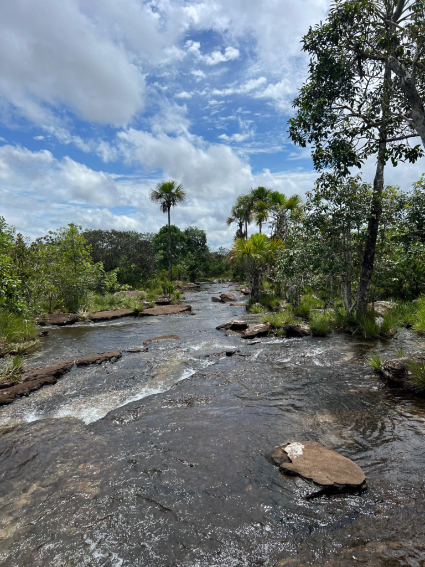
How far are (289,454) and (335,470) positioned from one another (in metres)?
0.60

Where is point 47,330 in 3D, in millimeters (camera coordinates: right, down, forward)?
(-8082, 2323, 14367)

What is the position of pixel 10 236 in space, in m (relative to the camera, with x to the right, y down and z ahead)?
(-8.74, -2.03, 12.68)

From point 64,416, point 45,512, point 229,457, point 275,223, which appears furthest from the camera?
point 275,223

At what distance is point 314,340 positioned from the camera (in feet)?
36.7

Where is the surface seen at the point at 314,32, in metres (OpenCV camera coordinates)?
(2.17, -5.34, 6.22)

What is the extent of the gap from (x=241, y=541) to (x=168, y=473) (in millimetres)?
1380

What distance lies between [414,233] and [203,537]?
1118 cm

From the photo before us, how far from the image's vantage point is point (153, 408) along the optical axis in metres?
6.00

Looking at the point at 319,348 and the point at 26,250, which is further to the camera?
the point at 26,250

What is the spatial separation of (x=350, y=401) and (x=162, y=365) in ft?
17.2

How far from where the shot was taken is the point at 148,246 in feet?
121

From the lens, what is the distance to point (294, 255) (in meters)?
12.1

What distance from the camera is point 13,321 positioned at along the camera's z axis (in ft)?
37.1

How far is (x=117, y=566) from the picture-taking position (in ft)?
8.89

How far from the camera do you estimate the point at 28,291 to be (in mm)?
14156

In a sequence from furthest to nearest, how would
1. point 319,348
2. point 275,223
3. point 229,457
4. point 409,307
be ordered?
point 275,223 → point 409,307 → point 319,348 → point 229,457

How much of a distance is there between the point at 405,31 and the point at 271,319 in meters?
10.1

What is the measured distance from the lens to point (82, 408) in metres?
6.06

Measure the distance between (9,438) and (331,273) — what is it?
1034 cm

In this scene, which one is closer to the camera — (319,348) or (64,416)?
(64,416)

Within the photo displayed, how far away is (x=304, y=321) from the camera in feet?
44.9

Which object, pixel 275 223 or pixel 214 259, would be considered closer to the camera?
pixel 275 223
